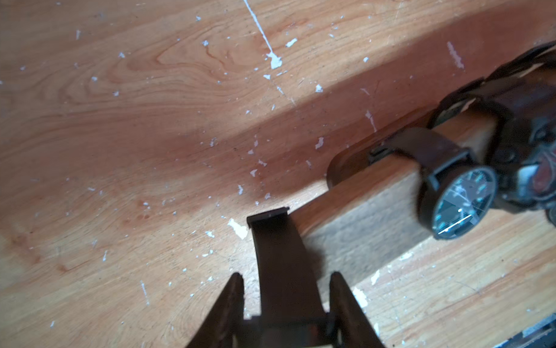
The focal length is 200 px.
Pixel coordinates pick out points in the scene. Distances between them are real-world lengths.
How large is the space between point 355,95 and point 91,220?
11.15 inches

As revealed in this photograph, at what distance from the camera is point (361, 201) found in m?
0.104

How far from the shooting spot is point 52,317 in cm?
21.5

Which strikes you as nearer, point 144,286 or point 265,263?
point 265,263

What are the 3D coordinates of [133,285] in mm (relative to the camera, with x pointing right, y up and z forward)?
(-141, -102, 208)

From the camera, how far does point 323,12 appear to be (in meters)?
0.190

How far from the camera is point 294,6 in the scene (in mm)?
192

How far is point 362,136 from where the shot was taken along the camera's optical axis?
18.8 centimetres

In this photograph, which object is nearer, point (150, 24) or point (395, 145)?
point (395, 145)

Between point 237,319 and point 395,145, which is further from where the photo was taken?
point 395,145

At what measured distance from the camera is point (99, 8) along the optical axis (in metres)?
0.208

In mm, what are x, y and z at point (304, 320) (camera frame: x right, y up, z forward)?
(9, -46, 69)

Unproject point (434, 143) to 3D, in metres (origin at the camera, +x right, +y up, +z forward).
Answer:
(0.086, 0.016, 0.108)

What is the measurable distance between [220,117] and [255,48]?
7.1cm

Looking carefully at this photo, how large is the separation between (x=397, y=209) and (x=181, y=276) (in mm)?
199

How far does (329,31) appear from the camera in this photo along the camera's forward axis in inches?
7.49

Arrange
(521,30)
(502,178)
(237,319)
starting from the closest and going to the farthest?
(237,319), (502,178), (521,30)

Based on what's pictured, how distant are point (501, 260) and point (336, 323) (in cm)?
21.5

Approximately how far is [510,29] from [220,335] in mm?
312

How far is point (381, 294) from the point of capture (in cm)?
18.9

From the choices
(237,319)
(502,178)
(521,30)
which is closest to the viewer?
(237,319)

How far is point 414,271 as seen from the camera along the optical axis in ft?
0.612

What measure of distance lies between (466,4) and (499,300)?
0.259 meters
